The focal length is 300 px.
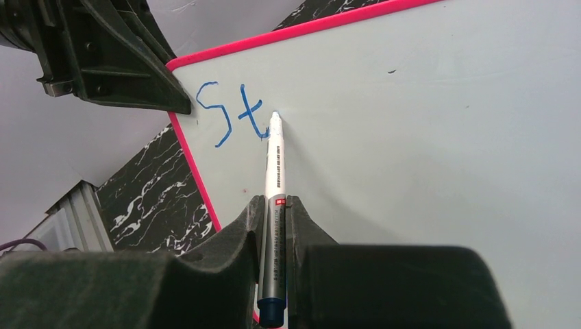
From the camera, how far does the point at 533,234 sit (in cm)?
17.2

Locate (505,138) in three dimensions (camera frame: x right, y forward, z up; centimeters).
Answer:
(11.3, 15.6, 1.6)

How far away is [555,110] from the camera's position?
0.470 ft

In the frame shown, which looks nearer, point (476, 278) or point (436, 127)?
point (476, 278)

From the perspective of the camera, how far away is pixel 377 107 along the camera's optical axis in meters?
0.172

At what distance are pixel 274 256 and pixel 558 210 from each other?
0.163 m

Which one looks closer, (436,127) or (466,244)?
(436,127)

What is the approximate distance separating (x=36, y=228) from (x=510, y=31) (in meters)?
0.796

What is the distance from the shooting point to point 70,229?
0.555m

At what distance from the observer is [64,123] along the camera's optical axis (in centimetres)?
54.2

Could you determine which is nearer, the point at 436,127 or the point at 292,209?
the point at 292,209

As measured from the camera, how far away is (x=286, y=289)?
101 millimetres

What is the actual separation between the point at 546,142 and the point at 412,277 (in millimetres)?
169

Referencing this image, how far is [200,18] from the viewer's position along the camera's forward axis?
0.594 meters

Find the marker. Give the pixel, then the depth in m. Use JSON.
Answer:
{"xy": [275, 164], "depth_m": 0.150}

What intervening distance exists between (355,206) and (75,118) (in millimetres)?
575

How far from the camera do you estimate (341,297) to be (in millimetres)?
30

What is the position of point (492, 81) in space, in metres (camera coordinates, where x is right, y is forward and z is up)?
(0.101, 0.147, 0.043)
